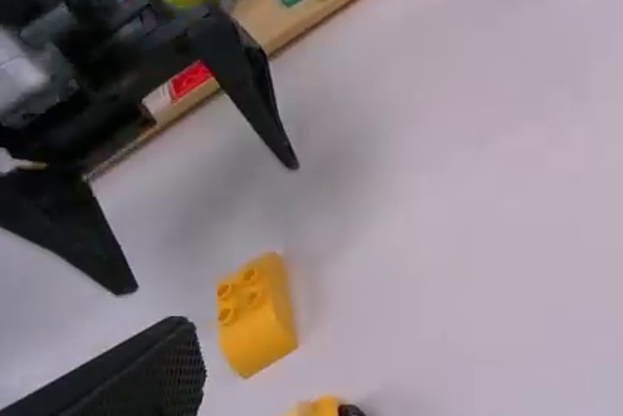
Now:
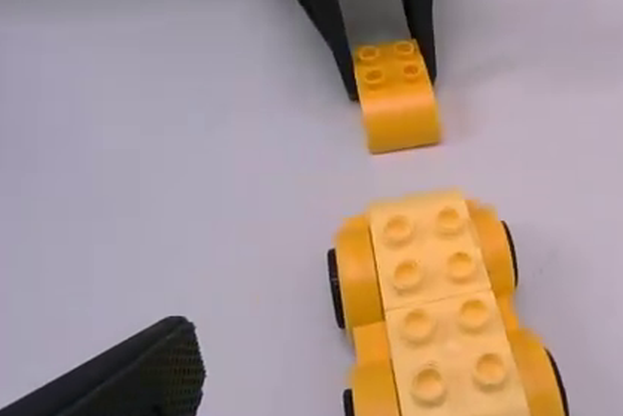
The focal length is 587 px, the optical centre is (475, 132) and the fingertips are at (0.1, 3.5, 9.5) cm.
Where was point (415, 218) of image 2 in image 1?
out of view
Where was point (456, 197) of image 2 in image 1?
out of view
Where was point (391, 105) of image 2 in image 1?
[243, 335]
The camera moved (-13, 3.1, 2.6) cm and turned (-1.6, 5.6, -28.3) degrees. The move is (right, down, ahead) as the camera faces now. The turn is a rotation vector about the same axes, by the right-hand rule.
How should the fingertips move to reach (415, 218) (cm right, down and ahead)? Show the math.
In image 1: out of view, so can't triangulate
Depth by eye ≈ 18.5 cm
Right of the camera = (x − centre x) × depth ÷ focal length = (415 − 475) × 18.5 ÷ 587 = -1.9 cm
Down from the camera = (y − centre y) × depth ÷ focal length = (218 − 132) × 18.5 ÷ 587 = 2.7 cm
Offset = (right, down, depth) − fingertips = (-1.9, 2.7, 18.5) − (0.1, 3.5, 9.5) = (-2.0, -0.8, 9.0) cm
Between the fingers? no
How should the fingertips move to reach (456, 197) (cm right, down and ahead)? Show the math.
In image 1: out of view, so can't triangulate
Depth by eye ≈ 19.3 cm
Right of the camera = (x − centre x) × depth ÷ focal length = (456 − 475) × 19.3 ÷ 587 = -0.6 cm
Down from the camera = (y − centre y) × depth ÷ focal length = (197 − 132) × 19.3 ÷ 587 = 2.1 cm
Offset = (right, down, depth) − fingertips = (-0.6, 2.1, 19.3) − (0.1, 3.5, 9.5) = (-0.7, -1.4, 9.8) cm
Between the fingers? no
